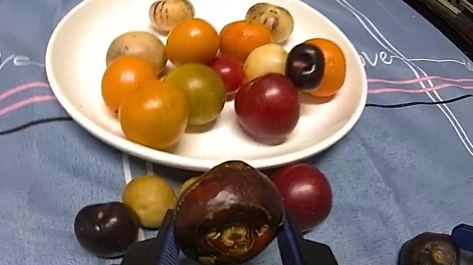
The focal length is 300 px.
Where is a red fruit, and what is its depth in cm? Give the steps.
Pixel: (306, 190)
Opposite edges: (291, 164), (319, 223)
Span in the image = sqrt((319 - 291)**2 + (223 - 164)**2) = 65 px
Real span ~ 3.4 cm
Depth = focal length * real span / span in the image = 300 * 3.4 / 65 = 15.7 cm
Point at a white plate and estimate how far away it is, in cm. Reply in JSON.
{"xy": [81, 39], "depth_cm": 22.2}
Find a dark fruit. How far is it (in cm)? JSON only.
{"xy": [105, 228], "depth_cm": 12.7}
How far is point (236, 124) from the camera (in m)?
0.20
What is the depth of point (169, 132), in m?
0.15
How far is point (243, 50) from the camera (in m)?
0.23
